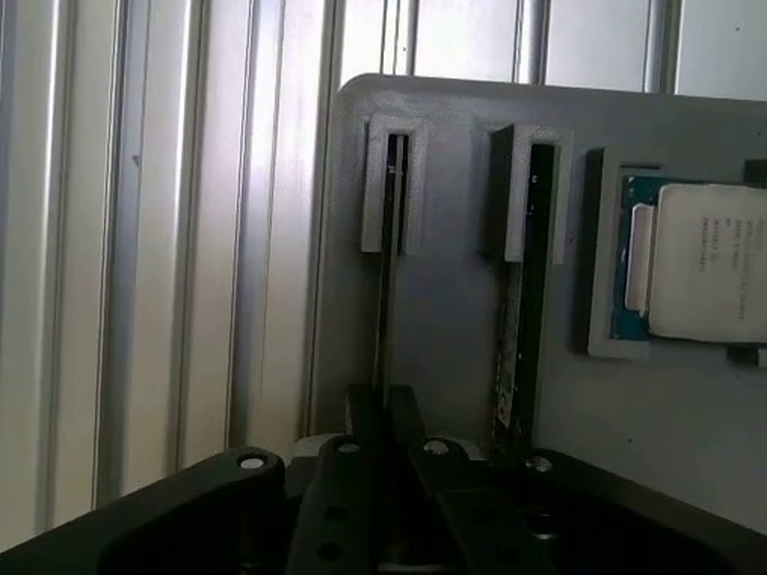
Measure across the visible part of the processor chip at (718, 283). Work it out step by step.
Actual size ≈ 4.2 cm
Opposite edges: (714, 342), (727, 185)
Size in the image = √((727 − 714)² + (342 − 185)²) = 158 px
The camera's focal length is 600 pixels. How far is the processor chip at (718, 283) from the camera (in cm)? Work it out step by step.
Depth = focal length × actual size ÷ size in the image = 600 × 4.2 ÷ 158 = 15.9 cm
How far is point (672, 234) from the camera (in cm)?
15.8
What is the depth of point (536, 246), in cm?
14.8
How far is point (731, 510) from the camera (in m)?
0.17
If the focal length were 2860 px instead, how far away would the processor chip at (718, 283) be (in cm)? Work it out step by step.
Depth = focal length × actual size ÷ size in the image = 2860 × 4.2 ÷ 158 = 76.0 cm
